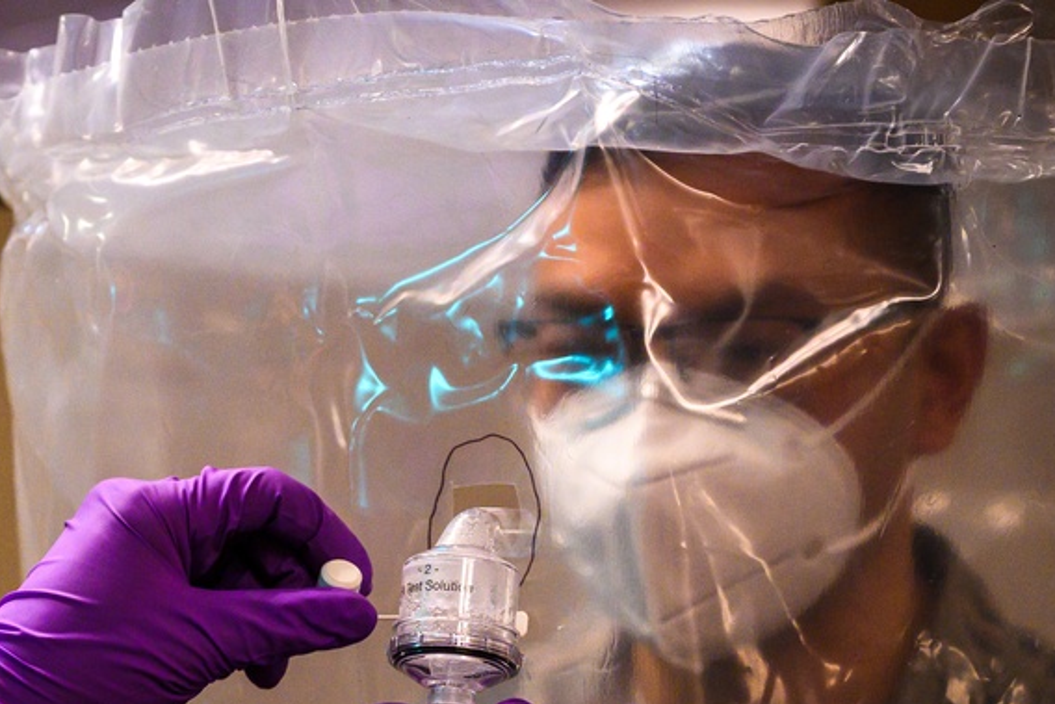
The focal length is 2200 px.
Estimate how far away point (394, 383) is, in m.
0.941
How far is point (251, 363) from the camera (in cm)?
94.8
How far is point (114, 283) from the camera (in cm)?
94.4
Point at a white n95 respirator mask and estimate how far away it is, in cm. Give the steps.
Location: (699, 509)
Edges: (539, 450), (844, 561)
Size in the image = sqrt((844 - 539)^2 + (561 - 450)^2) = 325 px
Actual size: about 13.1 cm
Distance = focal length * actual size / size in the image = 2200 * 13.1 / 325 = 88.7 cm
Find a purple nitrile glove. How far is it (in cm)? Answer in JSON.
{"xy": [123, 628], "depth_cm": 88.0}
